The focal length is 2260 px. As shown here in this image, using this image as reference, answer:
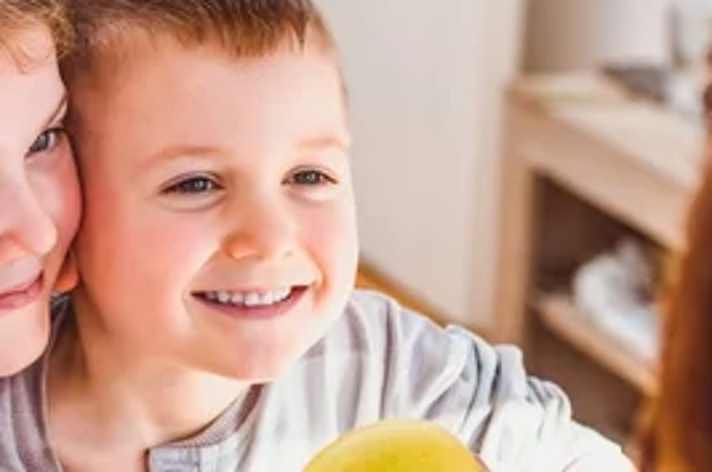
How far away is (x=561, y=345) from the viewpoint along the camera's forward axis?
11.9ft

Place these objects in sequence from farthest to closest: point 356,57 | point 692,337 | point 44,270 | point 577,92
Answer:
point 356,57 → point 577,92 → point 44,270 → point 692,337

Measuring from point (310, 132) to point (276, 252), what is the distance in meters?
0.08

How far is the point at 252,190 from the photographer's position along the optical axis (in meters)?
1.34

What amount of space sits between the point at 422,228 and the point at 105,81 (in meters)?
2.64

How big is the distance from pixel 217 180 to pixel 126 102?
72mm

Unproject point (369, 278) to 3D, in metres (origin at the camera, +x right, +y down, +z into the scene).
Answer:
(0.02, 0.08, 4.11)

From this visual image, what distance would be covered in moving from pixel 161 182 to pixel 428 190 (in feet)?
8.62

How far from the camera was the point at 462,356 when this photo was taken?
1.51m

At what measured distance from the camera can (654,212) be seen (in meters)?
3.07

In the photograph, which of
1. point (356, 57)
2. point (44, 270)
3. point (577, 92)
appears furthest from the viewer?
point (356, 57)

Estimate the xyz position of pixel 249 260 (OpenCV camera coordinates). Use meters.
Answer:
(-0.06, 0.01, 1.33)

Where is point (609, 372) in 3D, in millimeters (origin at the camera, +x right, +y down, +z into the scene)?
(400, 215, 3600)

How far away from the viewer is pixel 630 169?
3.11 metres

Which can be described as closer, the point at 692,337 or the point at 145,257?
the point at 692,337

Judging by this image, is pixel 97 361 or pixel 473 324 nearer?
pixel 97 361

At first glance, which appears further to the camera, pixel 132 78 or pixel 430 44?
pixel 430 44

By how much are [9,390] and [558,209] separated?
2247 millimetres

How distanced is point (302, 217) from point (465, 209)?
97.6 inches

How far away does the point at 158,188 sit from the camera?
4.38ft

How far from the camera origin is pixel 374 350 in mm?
1503

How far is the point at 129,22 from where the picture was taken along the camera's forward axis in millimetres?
1368

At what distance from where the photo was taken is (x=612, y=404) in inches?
141
